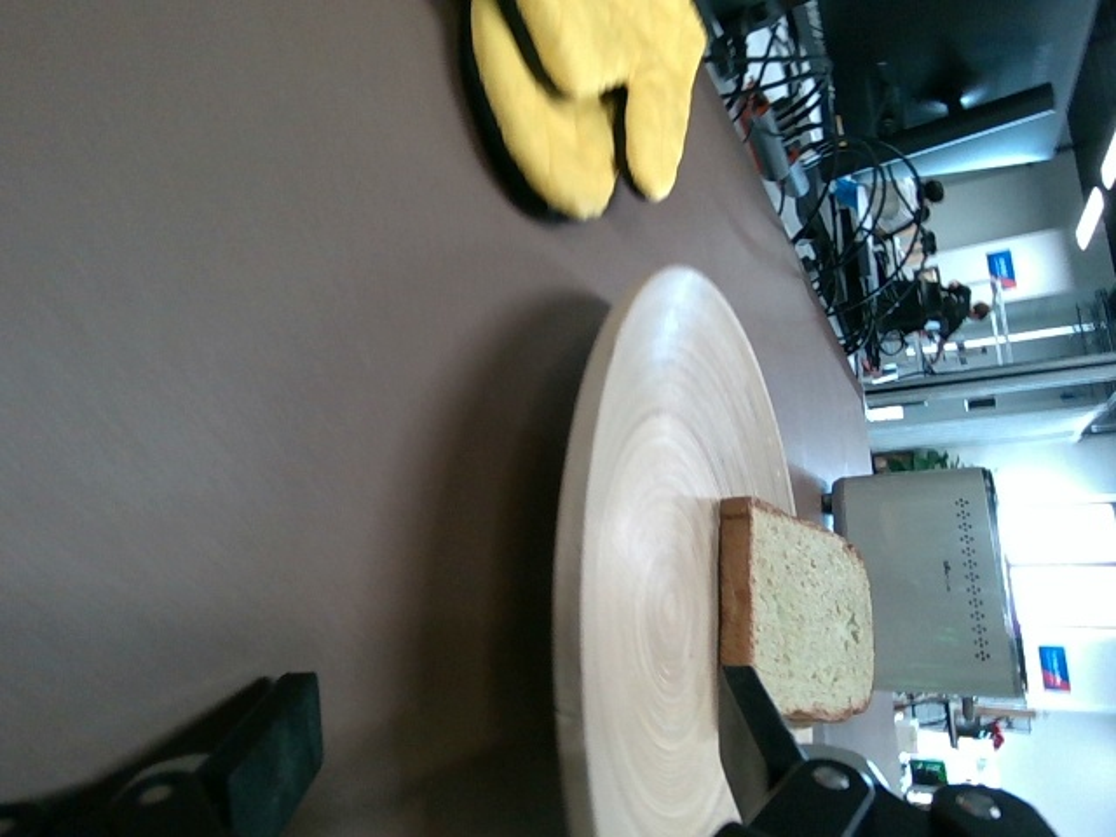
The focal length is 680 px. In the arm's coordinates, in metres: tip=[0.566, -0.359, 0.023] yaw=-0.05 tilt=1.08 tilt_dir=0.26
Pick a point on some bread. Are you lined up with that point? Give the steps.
Bread: at (796, 602)
Spot straight below the gripper: (414, 671)
Gap right in the image ≈ 0.249 m
Gap up in the image ≈ 0.001 m
Image right, in the arm's axes = (cos(yaw), sin(yaw)) = (cos(-0.05), sin(-0.05)) = (0.999, -0.050)
Image up, in the arm's axes = (-sin(yaw), cos(yaw)) = (0.050, 0.999)
Move = gap right · image right + gap up · image up = 0.249 · (0.999, -0.050) + 0.001 · (0.050, 0.999) = (0.249, -0.011) m
New position = tip + move = (0.566, -0.359) + (0.249, -0.011) = (0.815, -0.370) m
Distance to move = √(0.249² + (-0.011)²) = 0.249 m
Lined up (within 0.02 m)? 0.249 ≥ 0.02, so no
